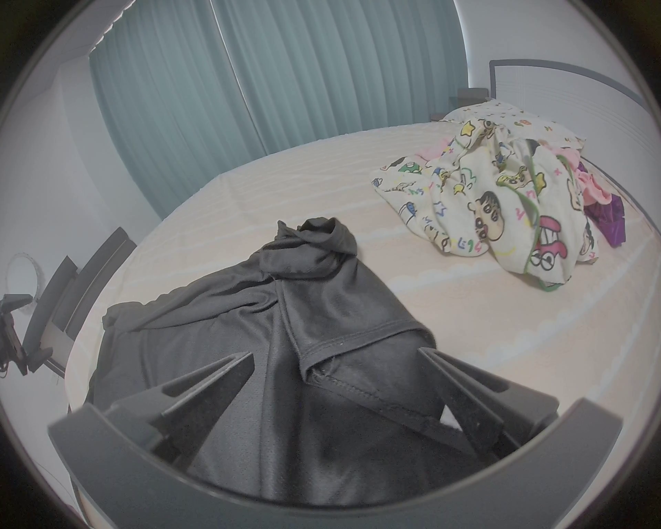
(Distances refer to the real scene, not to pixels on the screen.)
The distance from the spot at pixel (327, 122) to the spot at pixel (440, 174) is 52.4 inches.
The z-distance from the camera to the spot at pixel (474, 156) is 6.4 inches.
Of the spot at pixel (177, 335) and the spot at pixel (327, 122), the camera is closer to the spot at pixel (177, 335).
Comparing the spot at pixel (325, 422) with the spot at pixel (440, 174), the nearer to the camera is the spot at pixel (325, 422).
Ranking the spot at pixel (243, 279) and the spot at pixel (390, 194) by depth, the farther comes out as the spot at pixel (390, 194).
